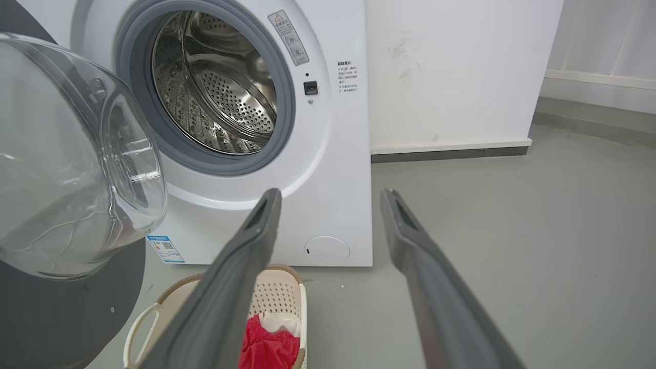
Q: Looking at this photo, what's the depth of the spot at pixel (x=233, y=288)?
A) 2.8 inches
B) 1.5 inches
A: A) 2.8 inches
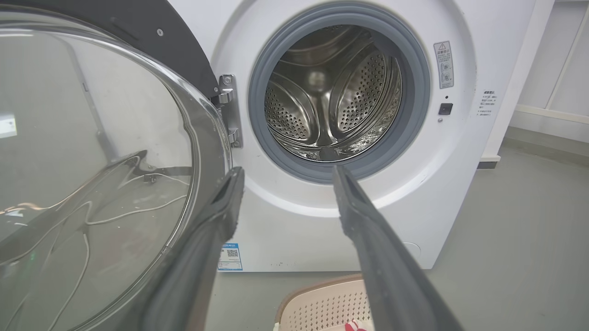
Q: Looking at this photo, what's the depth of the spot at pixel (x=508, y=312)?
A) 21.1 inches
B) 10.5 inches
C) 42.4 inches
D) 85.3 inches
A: A) 21.1 inches
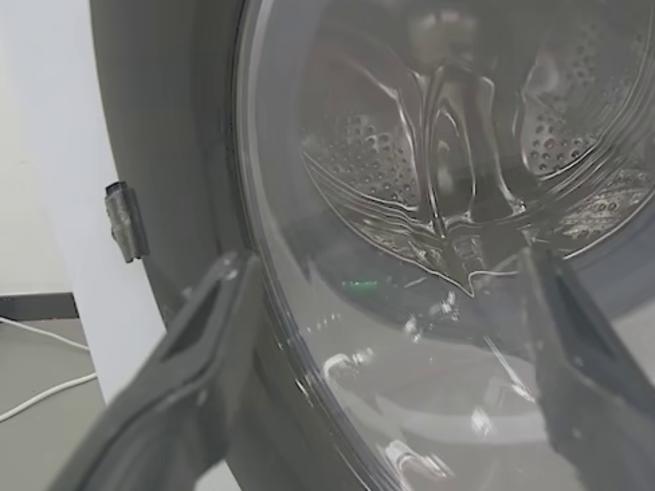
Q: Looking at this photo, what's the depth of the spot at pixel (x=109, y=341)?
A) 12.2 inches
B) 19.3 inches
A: B) 19.3 inches
